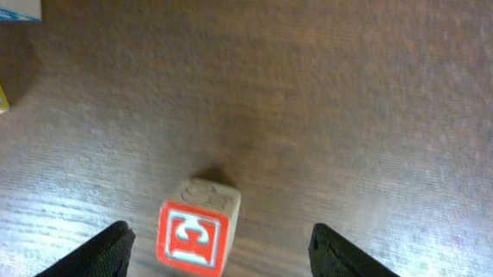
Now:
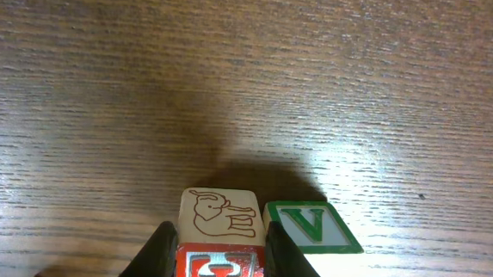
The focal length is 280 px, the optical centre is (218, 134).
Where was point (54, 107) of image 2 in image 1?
[238, 152]
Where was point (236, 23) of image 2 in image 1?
[385, 108]
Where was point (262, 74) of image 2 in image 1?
[404, 147]
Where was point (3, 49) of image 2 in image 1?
[218, 111]
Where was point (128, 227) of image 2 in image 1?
[266, 260]
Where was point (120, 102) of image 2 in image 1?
[286, 156]
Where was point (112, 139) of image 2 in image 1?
[272, 182]
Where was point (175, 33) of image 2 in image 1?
[337, 111]
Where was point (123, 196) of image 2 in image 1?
[269, 231]
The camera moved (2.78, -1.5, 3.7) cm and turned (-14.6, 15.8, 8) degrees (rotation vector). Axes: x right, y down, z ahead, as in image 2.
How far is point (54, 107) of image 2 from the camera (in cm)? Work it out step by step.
In image 1: (238, 152)
Lens distortion: small
Without the rotation = (238, 152) rotated by (14.6, -15.8, -8) degrees = (157, 82)
Parallax in x = 157 - 54 = 103 px
Pixels from centre = 157 - 218 = -61 px
Depth = (focal length * move right - pixels from centre * move ahead) / parallax = (280 * 2.78 - (-61) * 3.7) / 103 = (778.4 - (-225.7)) / 103 = 1004.1 / 103 = 9.7 cm
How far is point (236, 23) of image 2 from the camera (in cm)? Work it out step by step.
In image 1: (385, 108)
Lens distortion: small
Without the rotation = (385, 108) rotated by (14.6, -15.8, -8) degrees = (290, 23)
Parallax in x = 290 - 236 = 54 px
Pixels from centre = 290 - 218 = 72 px
Depth = (focal length * move right - pixels from centre * move ahead) / parallax = (280 * 2.78 - 72 * 3.7) / 54 = (778.4 - 266.4) / 54 = 512 / 54 = 9.5 cm
